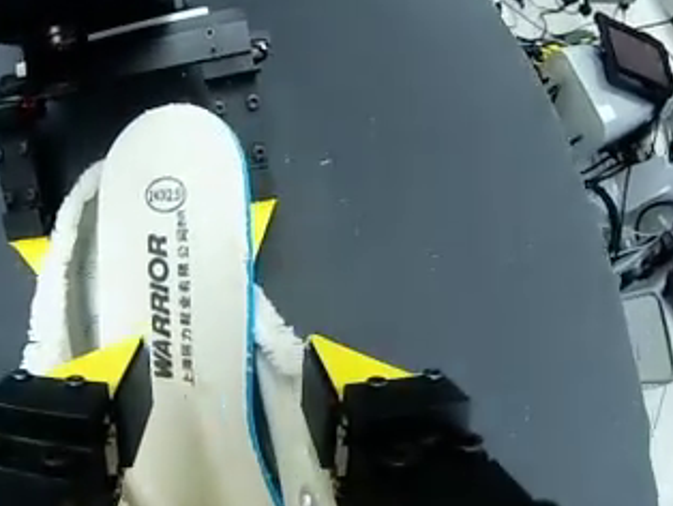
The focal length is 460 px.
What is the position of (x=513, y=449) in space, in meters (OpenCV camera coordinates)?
(0.098, 0.105, 0.212)

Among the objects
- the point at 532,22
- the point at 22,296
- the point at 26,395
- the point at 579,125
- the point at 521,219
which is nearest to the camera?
the point at 26,395

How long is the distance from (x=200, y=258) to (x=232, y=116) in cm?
6.5

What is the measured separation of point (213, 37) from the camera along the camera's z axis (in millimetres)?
147

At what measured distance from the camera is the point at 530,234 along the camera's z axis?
0.235m

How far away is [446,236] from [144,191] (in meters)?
0.149

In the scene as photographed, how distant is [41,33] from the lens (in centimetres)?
11.2

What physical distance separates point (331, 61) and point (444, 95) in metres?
0.068

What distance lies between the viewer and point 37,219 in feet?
0.529

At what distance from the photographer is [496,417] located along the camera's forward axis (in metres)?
0.214

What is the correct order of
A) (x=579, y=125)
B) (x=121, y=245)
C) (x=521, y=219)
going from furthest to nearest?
1. (x=579, y=125)
2. (x=521, y=219)
3. (x=121, y=245)

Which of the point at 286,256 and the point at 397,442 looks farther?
the point at 286,256

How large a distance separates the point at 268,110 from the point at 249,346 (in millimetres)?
131

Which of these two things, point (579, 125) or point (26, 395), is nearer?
point (26, 395)

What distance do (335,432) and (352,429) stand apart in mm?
11

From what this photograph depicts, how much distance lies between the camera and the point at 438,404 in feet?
0.284

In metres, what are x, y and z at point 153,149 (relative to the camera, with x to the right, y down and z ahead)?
(-0.059, -0.033, 0.136)

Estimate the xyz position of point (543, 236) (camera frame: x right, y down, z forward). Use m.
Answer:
(0.117, -0.005, 0.237)

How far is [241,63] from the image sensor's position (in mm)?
154

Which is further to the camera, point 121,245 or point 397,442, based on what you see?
point 121,245

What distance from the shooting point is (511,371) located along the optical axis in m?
0.219

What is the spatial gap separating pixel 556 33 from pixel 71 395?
5.327ft

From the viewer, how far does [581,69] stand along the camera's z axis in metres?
0.836
